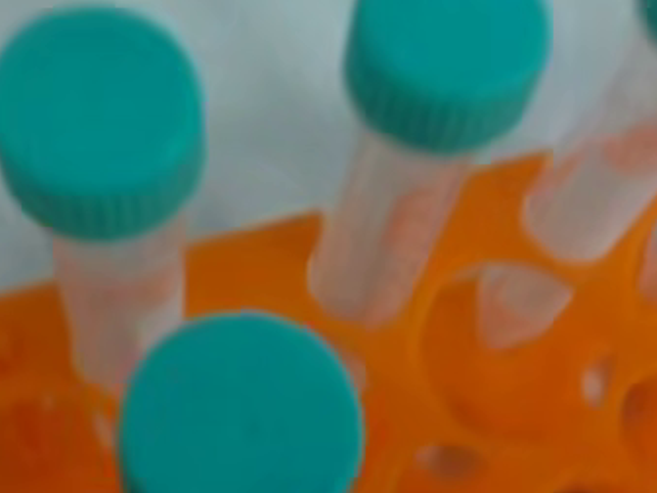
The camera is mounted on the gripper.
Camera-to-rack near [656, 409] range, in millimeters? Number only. 183
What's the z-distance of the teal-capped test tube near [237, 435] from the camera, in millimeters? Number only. 88
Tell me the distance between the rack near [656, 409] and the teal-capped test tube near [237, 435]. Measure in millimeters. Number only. 111
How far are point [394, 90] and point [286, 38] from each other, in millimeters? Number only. 147
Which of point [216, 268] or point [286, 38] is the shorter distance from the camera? point [216, 268]
